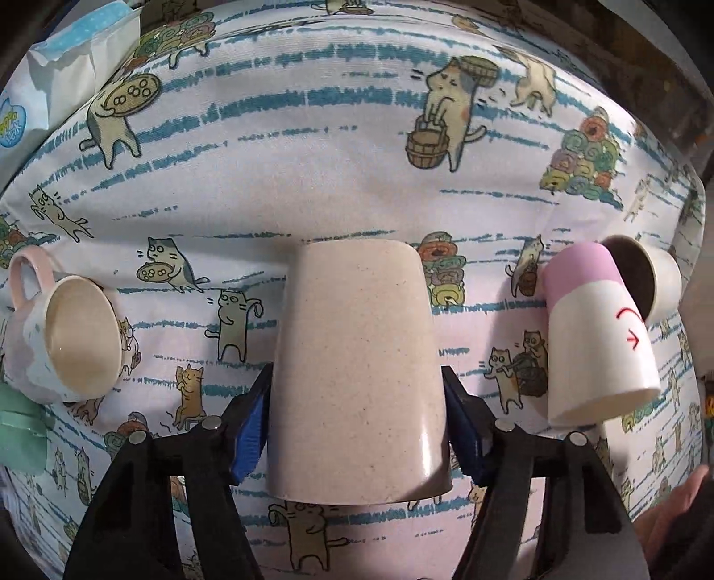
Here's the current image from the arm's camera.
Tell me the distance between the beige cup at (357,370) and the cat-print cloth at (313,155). The vector from the beige cup at (357,370) to the cat-print cloth at (313,155) has a length of 3.2in.
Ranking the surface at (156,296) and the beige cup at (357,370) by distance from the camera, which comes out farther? Given the surface at (156,296) and the beige cup at (357,370), the farther one from the lens is the surface at (156,296).
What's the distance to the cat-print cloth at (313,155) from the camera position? The scene depth at the cat-print cloth at (313,155) is 3.8in.
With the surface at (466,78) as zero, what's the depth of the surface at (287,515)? The depth gap between the surface at (466,78) and the farther surface at (287,515) is 1.6in.
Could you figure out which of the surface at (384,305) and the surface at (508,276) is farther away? Comparing the surface at (508,276) and the surface at (384,305), the more distant object is the surface at (508,276).
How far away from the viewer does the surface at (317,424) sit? The range from the camera to the surface at (317,424) is 3.1in.
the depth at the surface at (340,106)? The image puts the surface at (340,106) at a depth of 3.1in.
